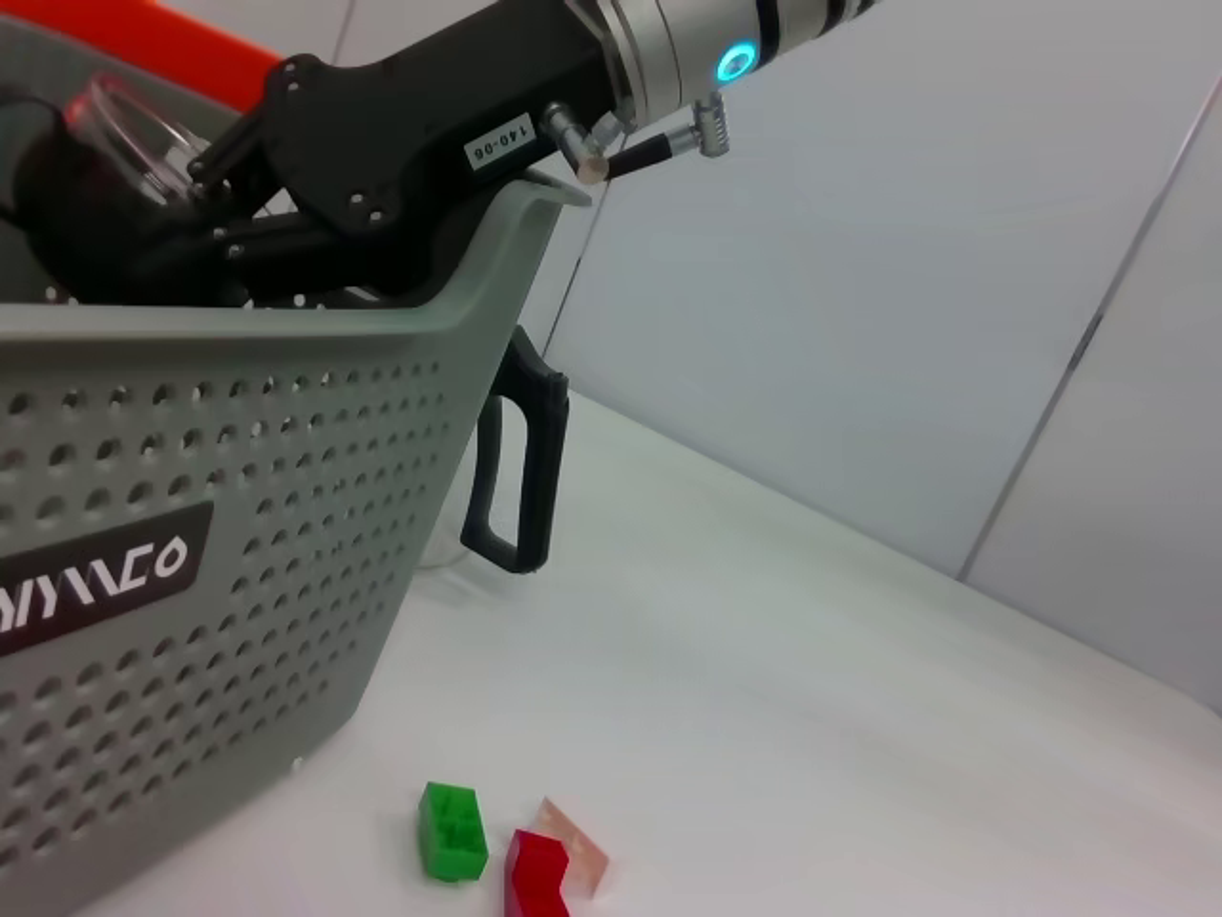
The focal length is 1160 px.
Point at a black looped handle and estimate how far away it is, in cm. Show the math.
Location: (527, 381)
Opposite edges: (501, 568), (534, 351)
Size in pixels = sqrt((534 - 501)^2 + (568 - 351)^2) = 219 px
Real size: about 10.0 cm
Distance from the camera = focal length * real size / size in pixels = 1160 * 10.0 / 219 = 53.0 cm
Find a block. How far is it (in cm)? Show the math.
Location: (451, 830)
Opposite edges: (419, 832), (484, 832)
Size in pixels = 484 - 419 = 65 px
Real size: about 1.9 cm
Distance from the camera = focal length * real size / size in pixels = 1160 * 1.9 / 65 = 33.9 cm
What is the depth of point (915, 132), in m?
0.878
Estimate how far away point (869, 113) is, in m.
0.890
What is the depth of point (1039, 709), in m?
0.690
